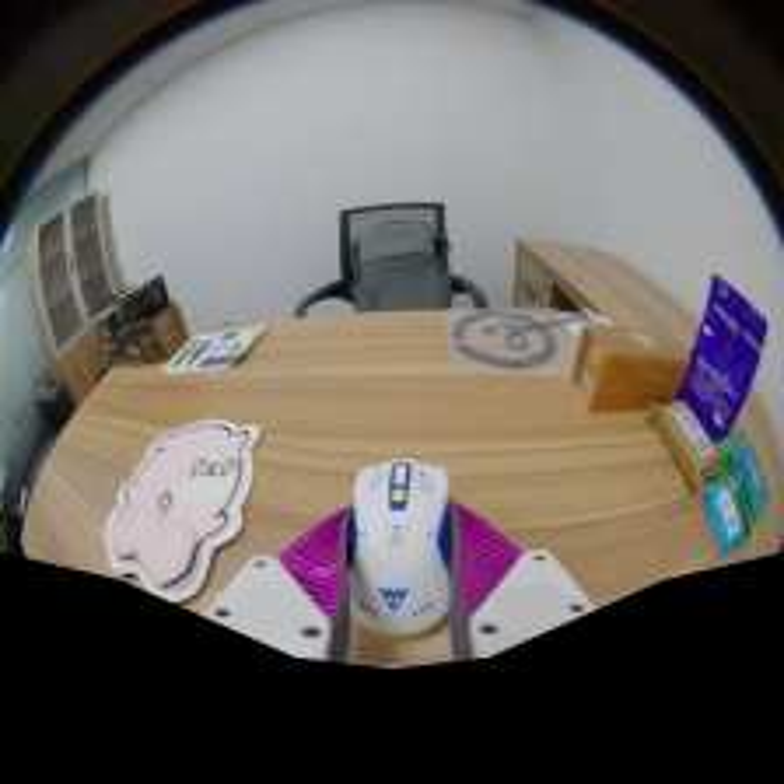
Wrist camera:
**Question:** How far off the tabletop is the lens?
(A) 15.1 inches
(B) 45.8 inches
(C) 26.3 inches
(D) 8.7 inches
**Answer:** D

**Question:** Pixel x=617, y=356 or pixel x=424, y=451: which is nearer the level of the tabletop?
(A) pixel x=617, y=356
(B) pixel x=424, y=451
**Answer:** B

